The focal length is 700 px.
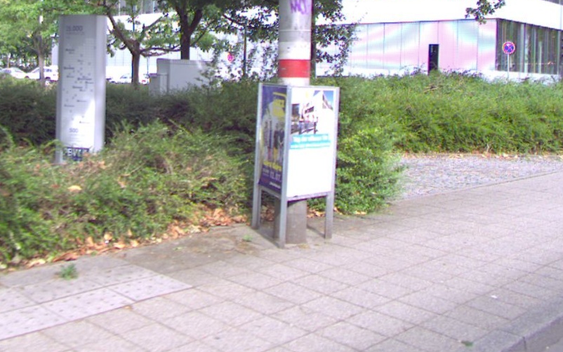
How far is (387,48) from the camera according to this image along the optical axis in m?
49.3

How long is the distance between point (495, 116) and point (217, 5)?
755 cm

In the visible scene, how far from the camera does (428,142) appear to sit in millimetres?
14704

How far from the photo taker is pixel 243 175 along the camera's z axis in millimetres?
6621

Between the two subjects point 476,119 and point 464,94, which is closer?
point 476,119

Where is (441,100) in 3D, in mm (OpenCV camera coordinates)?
(3229, -1559, 15455)

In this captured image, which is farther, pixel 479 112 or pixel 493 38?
pixel 493 38

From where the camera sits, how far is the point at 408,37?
48410 mm

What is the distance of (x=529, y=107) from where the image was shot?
51.8 feet

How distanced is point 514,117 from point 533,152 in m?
0.91

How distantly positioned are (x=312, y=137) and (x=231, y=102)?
98.0 inches

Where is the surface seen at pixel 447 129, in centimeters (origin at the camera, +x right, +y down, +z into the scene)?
(320, -94, 1492)

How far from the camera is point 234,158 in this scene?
22.2 ft

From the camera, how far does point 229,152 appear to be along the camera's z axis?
7238mm

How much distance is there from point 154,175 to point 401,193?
4.03 m

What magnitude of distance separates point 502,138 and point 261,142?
32.6 ft

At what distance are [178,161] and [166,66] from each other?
1117 cm

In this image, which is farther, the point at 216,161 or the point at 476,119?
the point at 476,119

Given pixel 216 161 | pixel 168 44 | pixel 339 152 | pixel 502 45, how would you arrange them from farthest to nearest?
1. pixel 502 45
2. pixel 168 44
3. pixel 339 152
4. pixel 216 161

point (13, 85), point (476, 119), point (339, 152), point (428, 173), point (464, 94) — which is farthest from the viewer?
point (464, 94)

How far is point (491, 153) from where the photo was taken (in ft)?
48.9

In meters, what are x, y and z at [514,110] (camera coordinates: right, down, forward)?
(4.67, -1.36, 15.65)

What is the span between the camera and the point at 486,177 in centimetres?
1131
